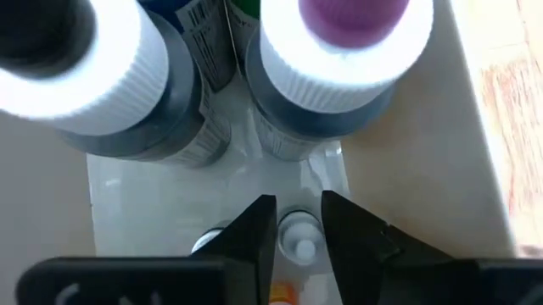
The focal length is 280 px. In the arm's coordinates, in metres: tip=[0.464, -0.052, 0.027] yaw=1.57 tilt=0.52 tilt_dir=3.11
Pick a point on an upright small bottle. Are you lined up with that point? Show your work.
Upright small bottle: at (299, 237)
Where the gripper would land: (294, 200)
Gap right in the image ~ -0.001 m
Gap up in the image ~ -0.013 m
Image right, in the arm's axes = (cos(yaw), sin(yaw)) = (cos(1.57), sin(1.57)) = (0.001, 1.000)
Image up, in the arm's axes = (-sin(yaw), cos(yaw)) = (-1.000, 0.001)
Move = gap right * image right + gap up * image up = -0.001 * (0.001, 1.000) + (-0.013) * (-1.000, 0.001) = (0.013, -0.001) m
Target = tip + move = (0.464, -0.052) + (0.013, -0.001) = (0.477, -0.053) m
Length of the move = sqrt(0.013**2 + (-0.001)**2) = 0.013 m
Lined up (within 0.02 m)? 0.013 < 0.02, so yes
